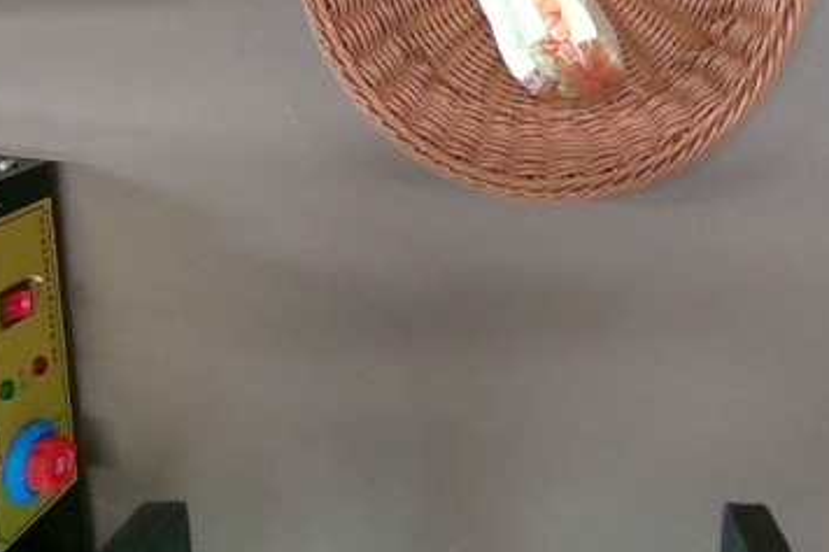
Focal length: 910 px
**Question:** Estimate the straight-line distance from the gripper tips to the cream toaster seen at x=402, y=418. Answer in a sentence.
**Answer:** There isn't a cream toaster in this view.

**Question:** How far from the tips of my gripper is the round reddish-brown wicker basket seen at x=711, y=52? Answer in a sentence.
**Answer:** The gap from the gripper tips to the round reddish-brown wicker basket seen at x=711, y=52 is around 43.3 cm.

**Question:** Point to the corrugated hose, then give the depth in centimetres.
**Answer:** I don't see the corrugated hose anywhere in the frame.

